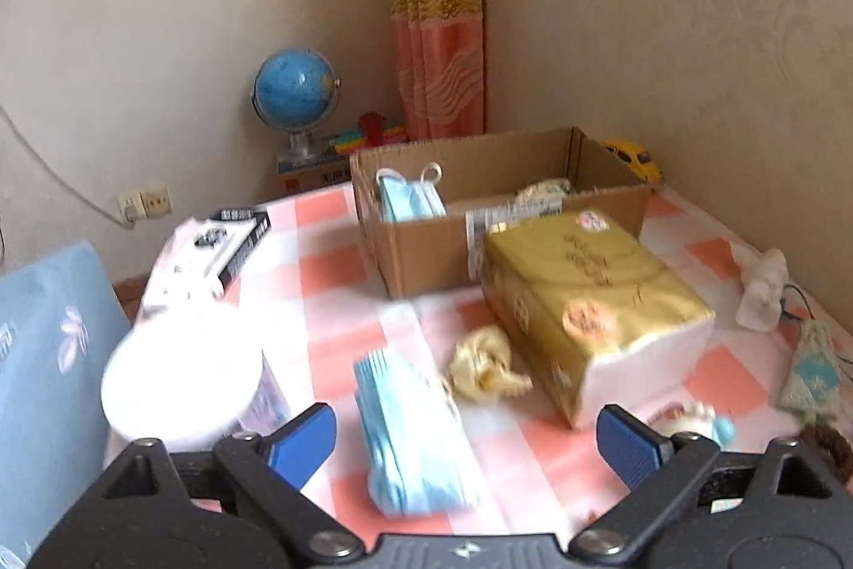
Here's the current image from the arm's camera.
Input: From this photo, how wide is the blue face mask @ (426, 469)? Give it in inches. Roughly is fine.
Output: 2
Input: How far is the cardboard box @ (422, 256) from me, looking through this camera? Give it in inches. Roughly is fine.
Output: 12
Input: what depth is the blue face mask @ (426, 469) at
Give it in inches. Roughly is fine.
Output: 8
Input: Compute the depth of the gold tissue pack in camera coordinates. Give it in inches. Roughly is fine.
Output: 9
